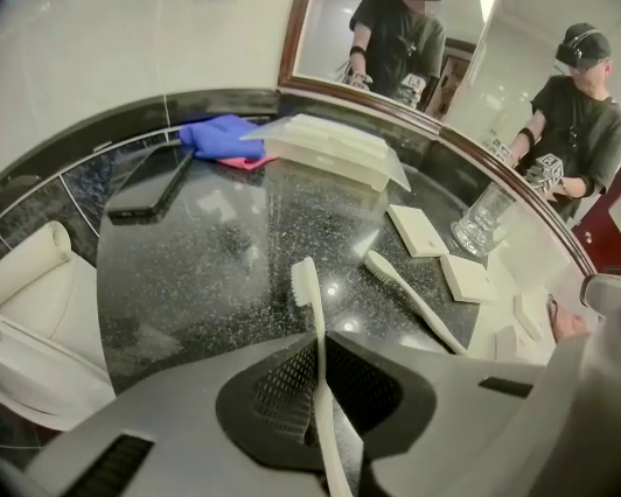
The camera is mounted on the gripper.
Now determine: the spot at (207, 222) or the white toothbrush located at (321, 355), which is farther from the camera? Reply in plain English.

It's the spot at (207, 222).

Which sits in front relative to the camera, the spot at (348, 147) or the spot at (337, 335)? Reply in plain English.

The spot at (337, 335) is closer to the camera.

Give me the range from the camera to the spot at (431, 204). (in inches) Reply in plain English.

Estimated at 11.4 inches.

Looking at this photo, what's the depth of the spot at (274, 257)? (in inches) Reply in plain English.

I'd estimate 6.2 inches.

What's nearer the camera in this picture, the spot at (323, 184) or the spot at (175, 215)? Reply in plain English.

Looks like the spot at (175, 215).

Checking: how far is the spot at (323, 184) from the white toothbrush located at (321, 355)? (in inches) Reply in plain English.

Best guess: 8.6 inches.

